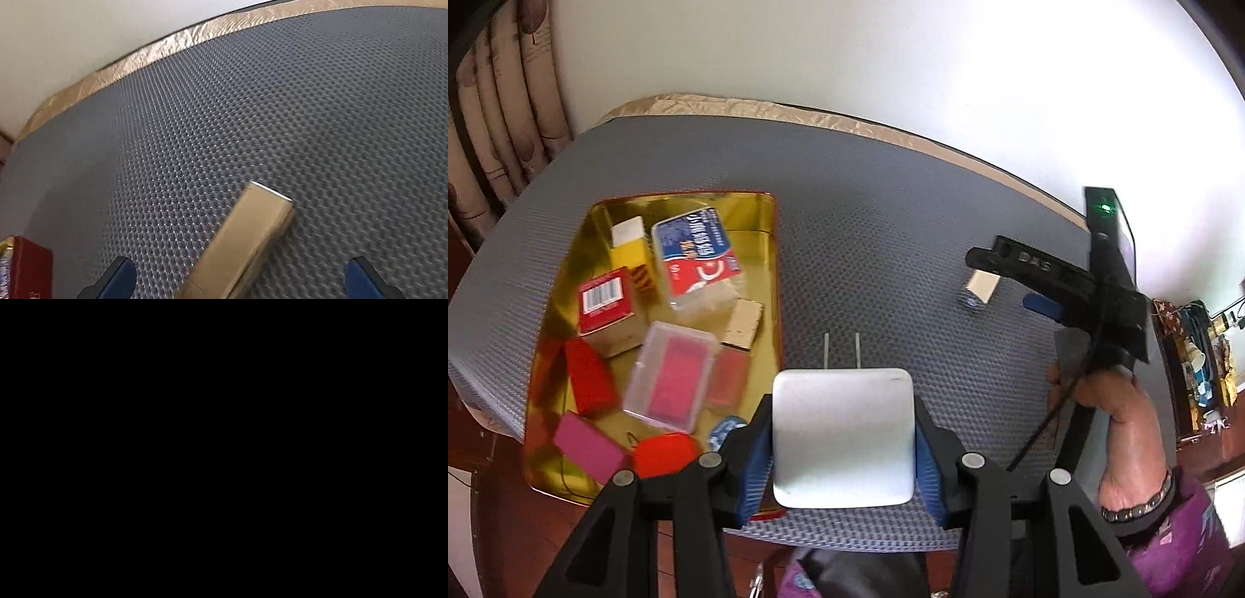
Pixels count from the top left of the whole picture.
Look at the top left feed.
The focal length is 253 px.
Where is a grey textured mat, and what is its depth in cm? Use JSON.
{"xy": [366, 112], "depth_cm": 16.4}
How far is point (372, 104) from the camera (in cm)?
16.4
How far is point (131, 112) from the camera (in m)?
0.255
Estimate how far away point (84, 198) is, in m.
0.226
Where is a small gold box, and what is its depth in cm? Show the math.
Pixel: (235, 255)
Endpoints: (210, 242), (258, 274)
Span in pixels = √((258 − 210)² + (274 − 242)²) = 58 px
Real span ≈ 3.4 cm
Distance from the camera = focal length × real span ÷ span in pixels = 253 × 3.4 ÷ 58 = 14.8 cm
